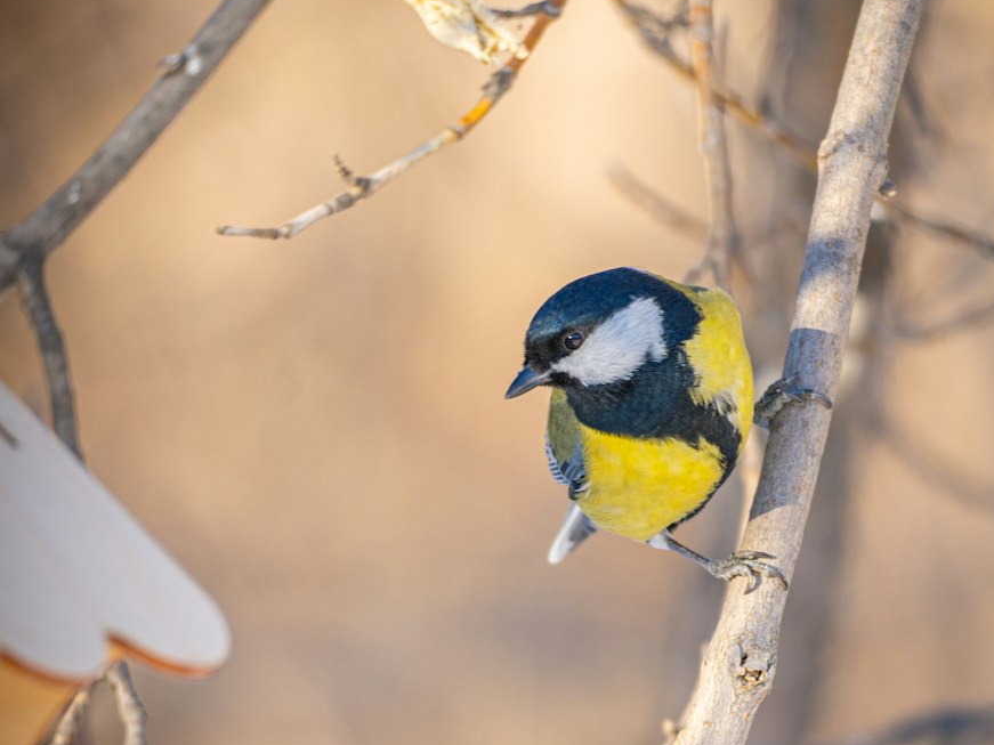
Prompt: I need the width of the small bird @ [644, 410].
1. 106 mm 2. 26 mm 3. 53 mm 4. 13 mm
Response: 3

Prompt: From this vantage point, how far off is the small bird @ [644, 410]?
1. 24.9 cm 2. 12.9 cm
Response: 1

